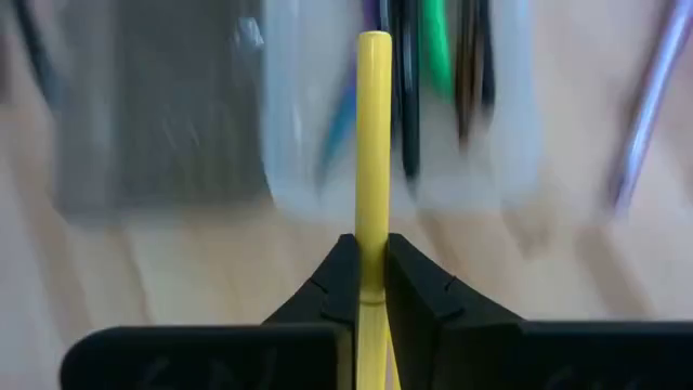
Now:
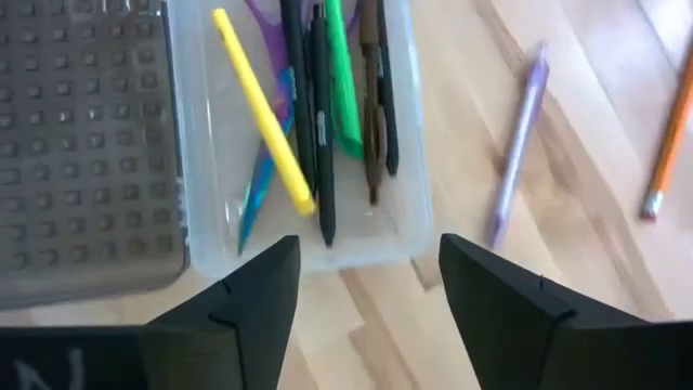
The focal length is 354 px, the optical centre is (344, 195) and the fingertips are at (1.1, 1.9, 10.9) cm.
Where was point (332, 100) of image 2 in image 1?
[420, 28]
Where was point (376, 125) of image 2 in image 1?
[470, 57]
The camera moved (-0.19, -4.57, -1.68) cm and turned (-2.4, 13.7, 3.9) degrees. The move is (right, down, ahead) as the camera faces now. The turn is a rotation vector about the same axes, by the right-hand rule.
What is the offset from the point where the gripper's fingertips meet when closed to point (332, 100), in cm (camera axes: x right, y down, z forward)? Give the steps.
Match in image 1: (420, 28)
Lens distortion: small
With the camera's turn undone = (420, 28) rotated by (2.4, -13.7, -3.9) degrees = (323, 11)
Parallax in y = 11 − 100 = -89 px
Pixels from centre = 11 − 195 = -184 px
Depth = (focal length × move down − pixels from centre × move ahead) / parallax = (354 × (-4.57) − (-184) × (-1.68)) / (-89) = (-1617.78 − 309.12) / (-89) = -1926.9 / (-89) = 21.7 cm
Right of the camera = (x − centre x) × depth / focal length = (332 − 344) × 21.7 / 354 = -0.7 cm
Down from the camera = (y − centre y) × depth / focal length = (100 − 195) × 21.7 / 354 = -5.8 cm
Offset = (right, down, depth) − fingertips = (-0.7, -5.8, 21.7) − (1.1, 1.9, 10.9) = (-1.8, -7.7, 10.8) cm
If I closed now, would that point be between the fingertips? no
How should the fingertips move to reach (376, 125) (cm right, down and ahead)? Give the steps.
Match in image 1: (470, 57)
Lens distortion: small
With the camera's turn undone = (470, 57) rotated by (2.4, -13.7, -3.9) degrees = (372, 42)
Parallax in y = 42 − 125 = -83 px
Pixels from centre = 42 − 195 = -153 px
Depth = (focal length × move down − pixels from centre × move ahead) / parallax = (354 × (-4.57) − (-153) × (-1.68)) / (-83) = (-1617.78 − 257.04) / (-83) = -1874.82 / (-83) = 22.6 cm
Right of the camera = (x − centre x) × depth / focal length = (376 − 344) × 22.6 / 354 = 2.0 cm
Down from the camera = (y − centre y) × depth / focal length = (125 − 195) × 22.6 / 354 = -4.5 cm
Offset = (right, down, depth) − fingertips = (2.0, -4.5, 22.6) − (1.1, 1.9, 10.9) = (0.9, -6.4, 11.7) cm
If I closed now, would that point be between the fingertips? no
